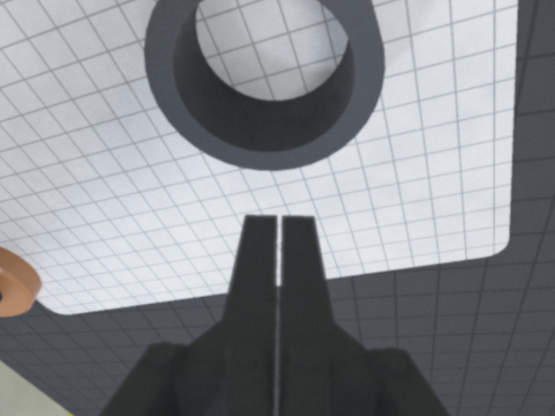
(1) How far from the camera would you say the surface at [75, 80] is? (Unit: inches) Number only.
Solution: 9.4
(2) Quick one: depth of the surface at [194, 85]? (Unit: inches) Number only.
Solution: 8.0
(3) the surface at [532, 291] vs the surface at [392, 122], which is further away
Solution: surface at [532, 291]
